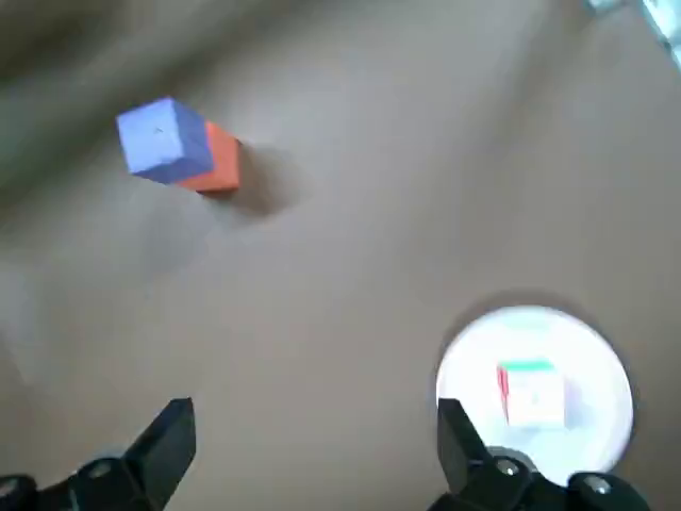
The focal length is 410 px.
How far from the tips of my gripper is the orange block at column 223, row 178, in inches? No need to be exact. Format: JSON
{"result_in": 14}
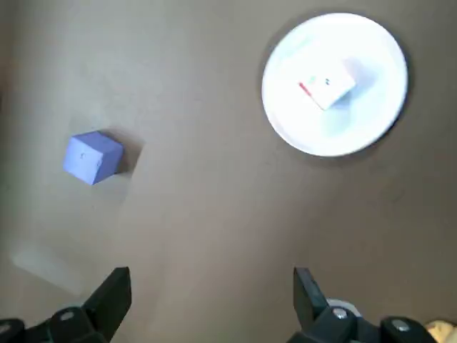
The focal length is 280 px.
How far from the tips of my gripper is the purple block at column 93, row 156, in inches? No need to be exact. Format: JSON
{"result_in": 14}
